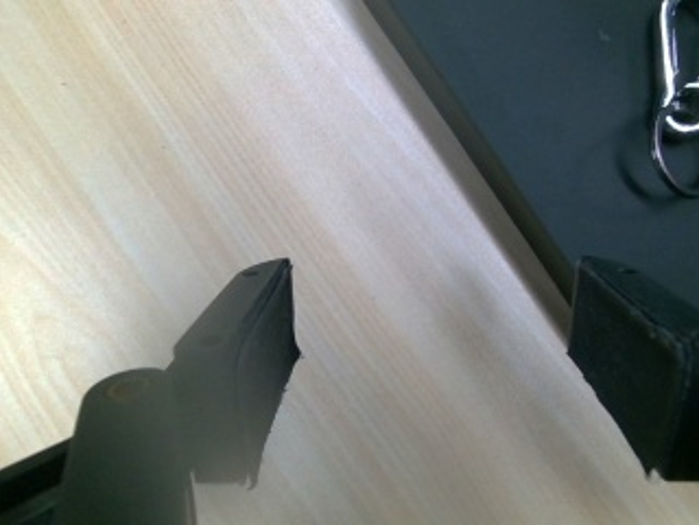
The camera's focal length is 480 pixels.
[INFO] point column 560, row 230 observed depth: 0.148 meters
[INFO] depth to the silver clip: 0.142 meters
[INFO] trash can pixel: Not in the image
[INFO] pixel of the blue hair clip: Blue hair clip not visible
